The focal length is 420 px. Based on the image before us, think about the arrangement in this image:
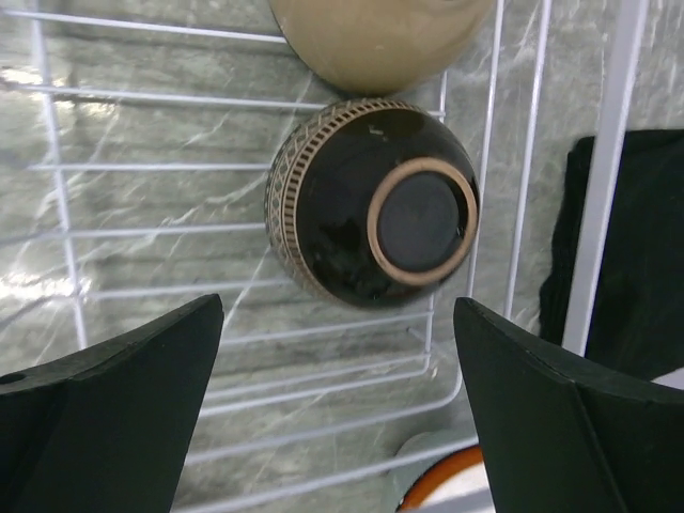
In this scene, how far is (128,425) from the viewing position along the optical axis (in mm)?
90

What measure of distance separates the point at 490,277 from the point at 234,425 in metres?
0.202

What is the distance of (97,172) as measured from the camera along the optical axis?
0.205 m

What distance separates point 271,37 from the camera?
0.701 ft

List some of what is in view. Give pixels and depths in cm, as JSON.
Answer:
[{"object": "tan bowl", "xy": [375, 37], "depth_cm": 17.5}, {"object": "black cloth", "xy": [641, 247], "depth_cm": 30.7}, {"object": "black-brown bowl", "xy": [375, 219], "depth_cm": 16.9}, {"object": "dish rack", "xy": [613, 159], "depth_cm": 16.2}, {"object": "orange-rimmed bowl", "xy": [449, 485], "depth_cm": 23.8}]

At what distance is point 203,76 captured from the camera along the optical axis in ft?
0.690

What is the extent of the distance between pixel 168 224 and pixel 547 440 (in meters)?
0.203

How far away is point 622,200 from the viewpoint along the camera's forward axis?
29.7cm

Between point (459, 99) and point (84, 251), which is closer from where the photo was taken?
point (84, 251)

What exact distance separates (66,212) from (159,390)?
0.144 m

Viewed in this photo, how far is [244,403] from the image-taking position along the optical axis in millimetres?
261

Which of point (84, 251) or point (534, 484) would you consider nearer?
point (534, 484)

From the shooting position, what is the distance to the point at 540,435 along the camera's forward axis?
7.9 cm

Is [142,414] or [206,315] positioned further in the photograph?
[206,315]

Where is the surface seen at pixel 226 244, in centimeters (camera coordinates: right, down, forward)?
(-6.9, -0.6, 23.5)

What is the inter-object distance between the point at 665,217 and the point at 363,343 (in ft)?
0.822

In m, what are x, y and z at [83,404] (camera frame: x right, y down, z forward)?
(-0.048, 0.027, 0.075)

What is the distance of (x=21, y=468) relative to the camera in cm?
6.3
